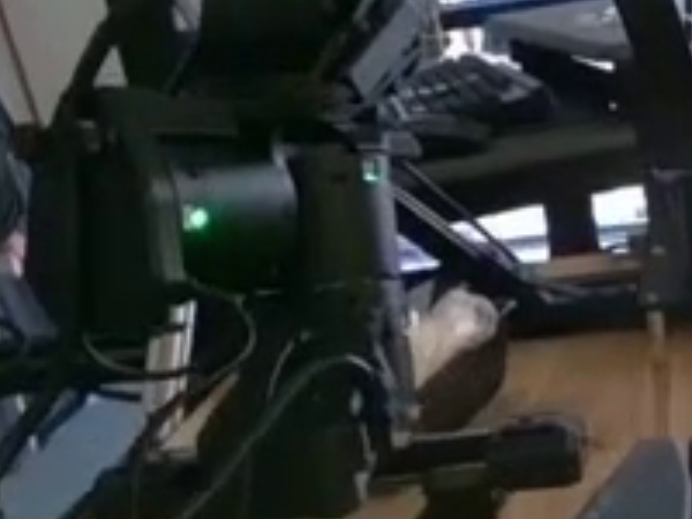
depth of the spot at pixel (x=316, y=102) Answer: 38.8 centimetres
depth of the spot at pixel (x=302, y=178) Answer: 39.3 centimetres
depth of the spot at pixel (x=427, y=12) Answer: 42.1 centimetres
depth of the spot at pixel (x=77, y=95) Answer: 37.3 centimetres
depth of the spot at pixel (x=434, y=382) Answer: 60.9 centimetres
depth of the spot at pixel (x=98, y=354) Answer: 37.3 centimetres
